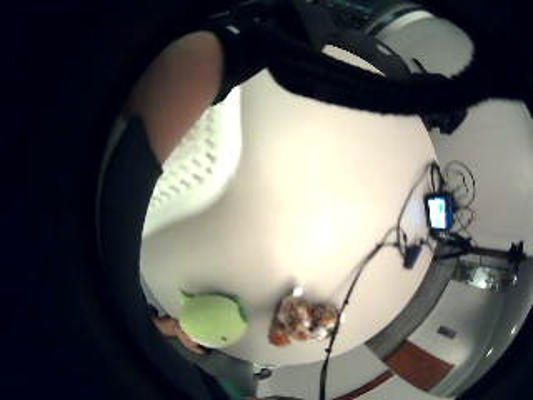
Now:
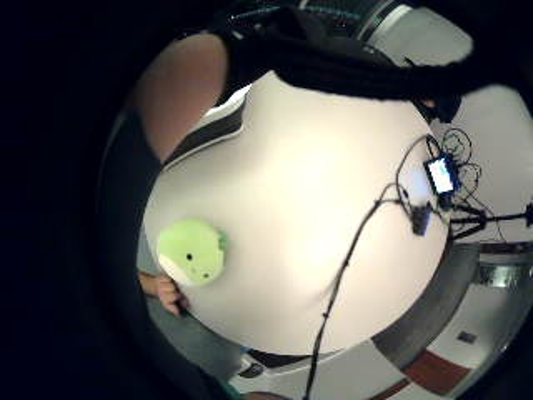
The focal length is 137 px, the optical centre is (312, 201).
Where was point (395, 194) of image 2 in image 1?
[395, 238]
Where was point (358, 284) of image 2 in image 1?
[351, 313]
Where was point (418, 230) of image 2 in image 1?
[409, 265]
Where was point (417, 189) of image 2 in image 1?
[414, 227]
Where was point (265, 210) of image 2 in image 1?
[272, 271]
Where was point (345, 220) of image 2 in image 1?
[346, 271]
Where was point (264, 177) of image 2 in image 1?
[267, 237]
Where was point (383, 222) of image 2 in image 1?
[379, 266]
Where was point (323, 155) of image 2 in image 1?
[332, 207]
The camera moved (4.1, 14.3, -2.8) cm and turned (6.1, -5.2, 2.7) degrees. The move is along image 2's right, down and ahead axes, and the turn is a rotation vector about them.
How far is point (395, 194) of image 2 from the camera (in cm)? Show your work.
In image 1: (395, 238)
Lens distortion: too large to triangulate
Depth by eye ≈ 32.6 cm
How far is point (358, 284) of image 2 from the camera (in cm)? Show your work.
In image 1: (351, 313)
Lens distortion: too large to triangulate
Depth by eye ≈ 26.4 cm
